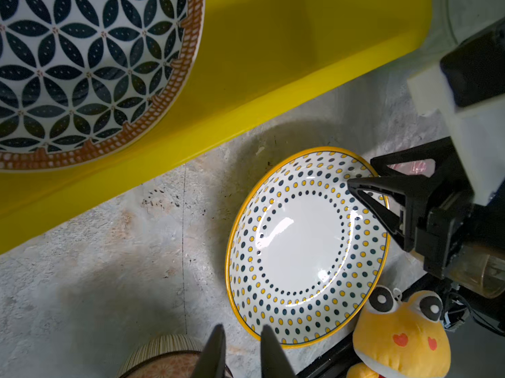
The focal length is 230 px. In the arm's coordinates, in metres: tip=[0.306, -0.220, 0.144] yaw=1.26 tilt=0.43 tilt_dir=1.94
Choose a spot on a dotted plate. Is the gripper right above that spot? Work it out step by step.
Dotted plate: pixel (309, 243)
Going straight down, the gripper lands at: (191, 233)
Gap right in the image ~ 0.132 m
Gap up in the image ~ -0.025 m
Image right, in the arm's axes = (cos(yaw), sin(yaw)) = (cos(1.26), sin(1.26)) = (0.306, 0.952)
Image up, in the arm's axes = (-sin(yaw), cos(yaw)) = (-0.952, 0.306)
Move = gap right * image right + gap up * image up = 0.132 * (0.306, 0.952) + (-0.025) * (-0.952, 0.306) = (0.064, 0.118) m
Goal = tip + move = (0.306, -0.220) + (0.064, 0.118) = (0.370, -0.102) m
Distance to move = sqrt(0.064**2 + 0.118**2) = 0.134 m
Lined up (within 0.02 m)? 0.134 >= 0.02, so no
